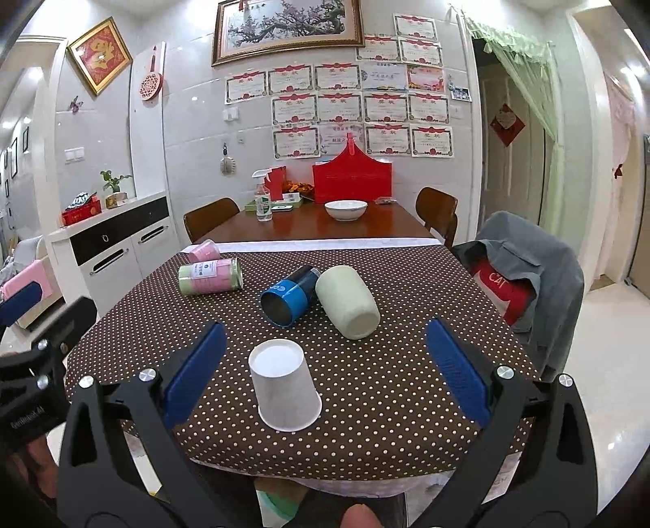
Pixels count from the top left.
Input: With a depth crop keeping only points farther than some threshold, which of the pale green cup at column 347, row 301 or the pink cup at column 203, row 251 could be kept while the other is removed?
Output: the pink cup
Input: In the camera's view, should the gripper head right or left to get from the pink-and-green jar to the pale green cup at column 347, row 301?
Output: right
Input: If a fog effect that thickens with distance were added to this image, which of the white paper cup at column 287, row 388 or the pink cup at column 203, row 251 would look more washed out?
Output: the pink cup
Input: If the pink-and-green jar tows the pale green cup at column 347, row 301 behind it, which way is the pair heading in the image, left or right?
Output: left
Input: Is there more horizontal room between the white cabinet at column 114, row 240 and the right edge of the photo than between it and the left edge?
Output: yes
